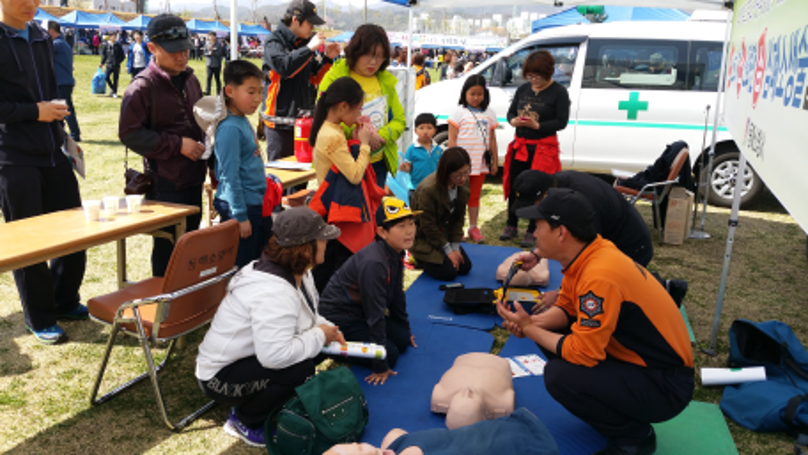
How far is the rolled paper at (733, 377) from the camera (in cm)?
346.8
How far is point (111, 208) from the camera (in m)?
3.395
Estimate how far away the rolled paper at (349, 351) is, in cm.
291.8
